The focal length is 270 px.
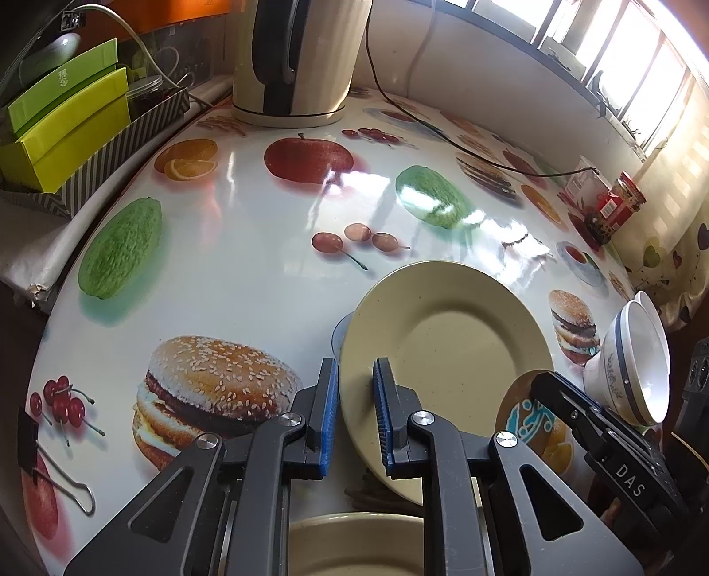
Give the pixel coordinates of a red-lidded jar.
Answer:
[616, 208]

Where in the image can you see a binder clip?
(49,461)

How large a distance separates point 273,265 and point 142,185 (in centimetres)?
15.6

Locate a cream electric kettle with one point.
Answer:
[297,58]

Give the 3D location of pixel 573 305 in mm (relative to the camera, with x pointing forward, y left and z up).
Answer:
(215, -231, -10)

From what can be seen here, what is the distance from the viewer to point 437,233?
0.21 m

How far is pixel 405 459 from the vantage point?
2.58 inches

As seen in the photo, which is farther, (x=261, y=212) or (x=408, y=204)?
(x=408, y=204)

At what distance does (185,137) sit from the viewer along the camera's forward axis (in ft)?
0.70

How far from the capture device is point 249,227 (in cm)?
17.2

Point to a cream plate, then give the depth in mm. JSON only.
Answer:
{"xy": [448, 350], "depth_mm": 148}

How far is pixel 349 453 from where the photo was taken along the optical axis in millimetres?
119

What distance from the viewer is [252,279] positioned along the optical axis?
0.15 meters

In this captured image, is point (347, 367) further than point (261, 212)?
No

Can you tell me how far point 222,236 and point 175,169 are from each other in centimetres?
10.5

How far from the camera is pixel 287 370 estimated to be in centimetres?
13.4

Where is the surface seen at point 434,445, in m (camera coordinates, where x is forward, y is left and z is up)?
(0.064, -0.023, -0.041)

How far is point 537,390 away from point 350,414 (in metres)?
0.12

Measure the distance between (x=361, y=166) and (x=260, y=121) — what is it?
127 millimetres

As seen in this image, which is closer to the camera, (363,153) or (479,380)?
(479,380)

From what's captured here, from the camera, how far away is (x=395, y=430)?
7.2 centimetres
